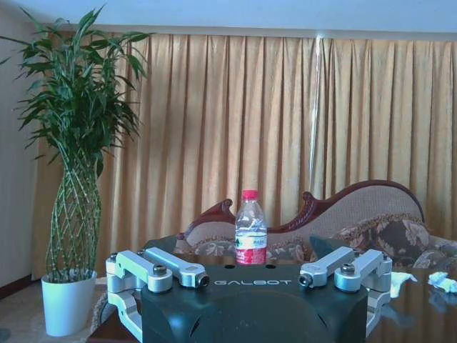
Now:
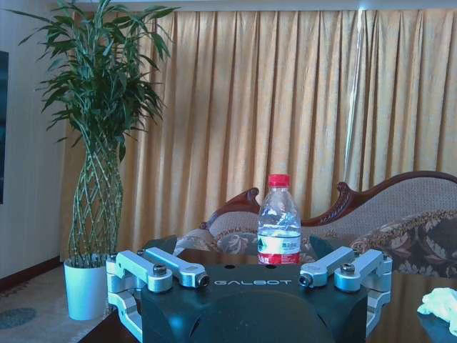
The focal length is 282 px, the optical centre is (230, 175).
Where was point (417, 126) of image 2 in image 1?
[370, 140]
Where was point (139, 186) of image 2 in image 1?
[115, 200]
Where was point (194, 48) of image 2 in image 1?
[168, 68]
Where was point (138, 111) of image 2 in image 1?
[115, 129]
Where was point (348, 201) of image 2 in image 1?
[312, 208]
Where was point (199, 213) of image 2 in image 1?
[176, 224]
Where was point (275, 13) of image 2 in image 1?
[243, 38]
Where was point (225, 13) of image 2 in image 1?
[197, 36]
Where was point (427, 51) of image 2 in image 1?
[375, 75]
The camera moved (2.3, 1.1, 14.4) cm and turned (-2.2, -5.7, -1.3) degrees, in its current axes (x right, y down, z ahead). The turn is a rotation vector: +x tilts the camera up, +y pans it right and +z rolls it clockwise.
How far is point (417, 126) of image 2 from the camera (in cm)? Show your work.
Match in image 1: (370, 140)
Lens distortion: small
Without the rotation = (370, 140) rotated by (2.2, 5.7, 1.3) degrees = (409, 130)
Parallax in x = 409 - 417 = -8 px, too small to triangulate
Depth by eye: about 225.2 cm
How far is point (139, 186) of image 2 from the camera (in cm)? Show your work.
Match in image 1: (115, 200)
Lens distortion: small
Without the rotation = (115, 200) rotated by (2.2, 5.7, 1.3) degrees = (146, 186)
Parallax in x = 146 - 139 = 7 px, too small to triangulate
Depth by eye: about 249.2 cm
